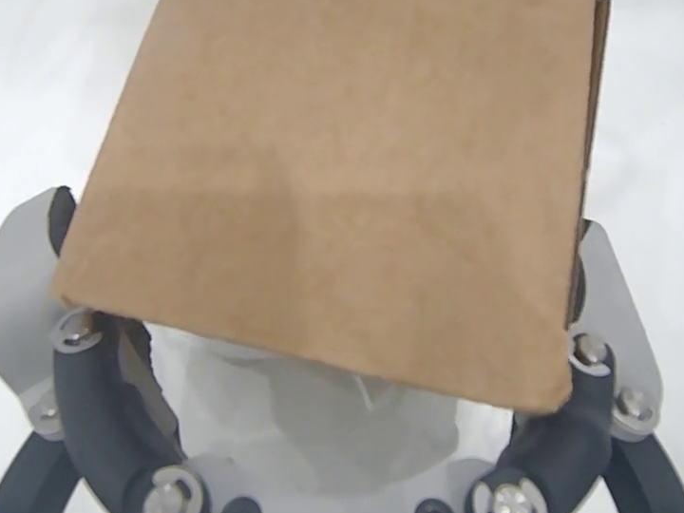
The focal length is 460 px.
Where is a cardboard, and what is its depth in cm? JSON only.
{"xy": [343, 160], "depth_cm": 7.4}
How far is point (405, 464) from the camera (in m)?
0.138
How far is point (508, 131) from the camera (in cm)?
7.7
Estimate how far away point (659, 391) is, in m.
0.080
